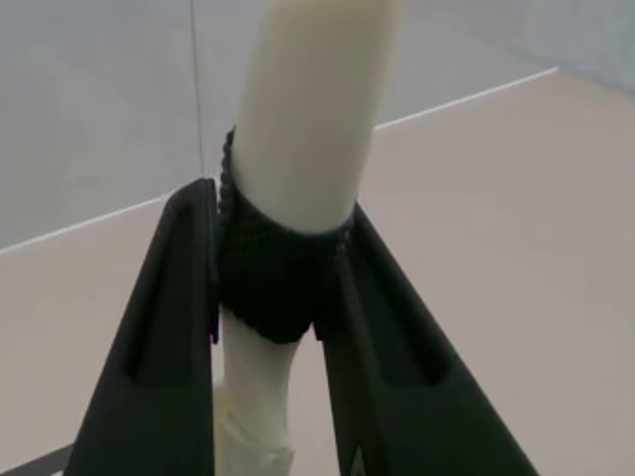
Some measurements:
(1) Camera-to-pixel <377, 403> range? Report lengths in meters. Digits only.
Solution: 0.08
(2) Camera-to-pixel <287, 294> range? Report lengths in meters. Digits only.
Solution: 0.10
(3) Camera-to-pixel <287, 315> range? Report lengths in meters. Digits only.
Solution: 0.11
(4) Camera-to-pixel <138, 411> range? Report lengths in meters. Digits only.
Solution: 0.07
